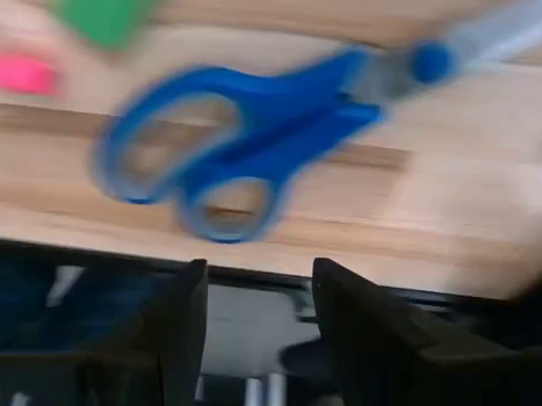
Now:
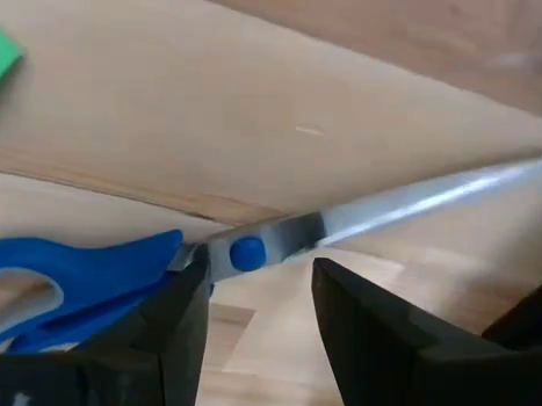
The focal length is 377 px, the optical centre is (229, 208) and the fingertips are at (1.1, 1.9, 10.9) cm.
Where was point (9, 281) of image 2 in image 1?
[196, 114]
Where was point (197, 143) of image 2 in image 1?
out of view
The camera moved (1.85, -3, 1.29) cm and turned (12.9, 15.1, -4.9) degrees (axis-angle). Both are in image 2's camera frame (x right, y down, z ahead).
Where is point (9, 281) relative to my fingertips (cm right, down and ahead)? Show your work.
Match in image 1: (196, 114)
Lens distortion: small
Without the rotation = (196, 114) rotated by (-12.9, -15.1, 4.9) degrees = (98, 191)
Shift in y = 191 − 281 = -90 px
Pixels from centre = 191 − 208 = -17 px
Depth = (focal length × move down − pixels from centre × move ahead) / shift = (377 × (-3) − (-17) × 1.29) / (-90) = (-1131 − (-21.93)) / (-90) = -1109.07 / (-90) = 12.3 cm
Right of the camera = (x − centre x) × depth / focal length = (9 − 229) × 12.3 / 377 = -7.2 cm
Down from the camera = (y − centre y) × depth / focal length = (281 − 208) × 12.3 / 377 = 2.4 cm
Offset = (right, down, depth) − fingertips = (-7.2, 2.4, 12.3) − (1.1, 1.9, 10.9) = (-8.3, 0.5, 1.4) cm
If I closed now, would that point be between the fingertips? no
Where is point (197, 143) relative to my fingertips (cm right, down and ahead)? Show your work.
Match in image 1: out of view, so can't triangulate
Depth by eye ≈ 9.0 cm
Right of the camera = (x − centre x) × depth / focal length = (197 − 229) × 9.0 / 377 = -0.8 cm
Down from the camera = (y − centre y) × depth / focal length = (143 − 208) × 9.0 / 377 = -1.6 cm
Offset = (right, down, depth) − fingertips = (-0.8, -1.6, 9.0) − (1.1, 1.9, 10.9) = (-1.9, -3.5, -1.9) cm
If I closed now, would that point be between the fingertips? no
